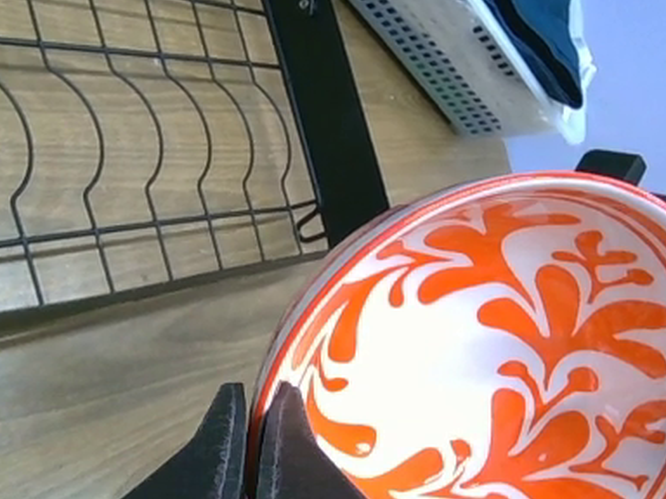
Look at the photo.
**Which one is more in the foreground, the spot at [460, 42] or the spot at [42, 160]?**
the spot at [42, 160]

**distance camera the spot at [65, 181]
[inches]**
approx. 12.8 inches

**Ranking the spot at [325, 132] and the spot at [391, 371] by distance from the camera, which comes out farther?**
the spot at [325, 132]

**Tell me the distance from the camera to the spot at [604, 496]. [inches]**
approx. 6.8 inches

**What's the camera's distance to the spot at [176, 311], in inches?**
approx. 14.1 inches

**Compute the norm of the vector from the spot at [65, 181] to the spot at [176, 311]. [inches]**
approx. 3.4 inches

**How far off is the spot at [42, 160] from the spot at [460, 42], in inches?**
approx. 14.1 inches

